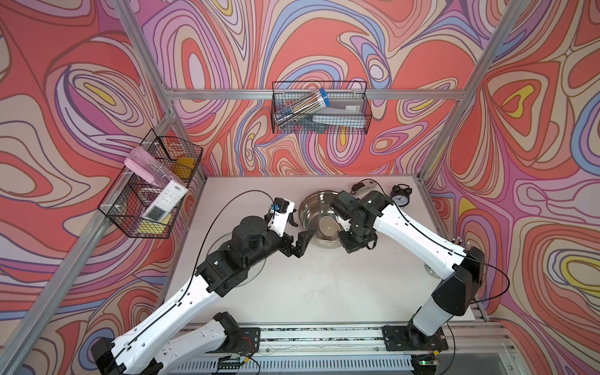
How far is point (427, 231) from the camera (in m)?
0.488
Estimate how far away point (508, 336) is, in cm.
75.7
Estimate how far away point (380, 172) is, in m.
1.259
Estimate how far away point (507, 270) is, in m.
0.748
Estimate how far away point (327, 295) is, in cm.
84.7
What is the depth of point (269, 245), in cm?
55.1
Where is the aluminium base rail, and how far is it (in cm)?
(469, 348), 122.7 cm
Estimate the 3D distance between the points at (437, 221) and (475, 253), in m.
0.711
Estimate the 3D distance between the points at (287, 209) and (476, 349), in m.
1.395
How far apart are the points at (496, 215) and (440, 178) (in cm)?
36.0
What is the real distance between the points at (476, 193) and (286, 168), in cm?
84.4
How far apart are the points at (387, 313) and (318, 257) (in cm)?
31.7
